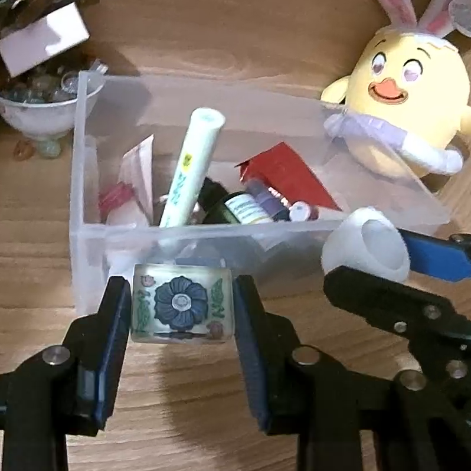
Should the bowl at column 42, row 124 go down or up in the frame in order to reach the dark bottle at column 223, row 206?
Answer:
down
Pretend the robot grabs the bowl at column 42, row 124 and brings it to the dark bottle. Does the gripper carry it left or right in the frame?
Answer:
right
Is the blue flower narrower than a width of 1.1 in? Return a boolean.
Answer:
true
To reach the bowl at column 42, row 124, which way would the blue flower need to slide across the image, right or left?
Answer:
left
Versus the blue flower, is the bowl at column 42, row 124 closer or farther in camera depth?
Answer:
farther
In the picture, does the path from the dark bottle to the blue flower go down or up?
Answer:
down
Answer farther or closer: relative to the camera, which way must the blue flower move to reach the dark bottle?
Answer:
farther
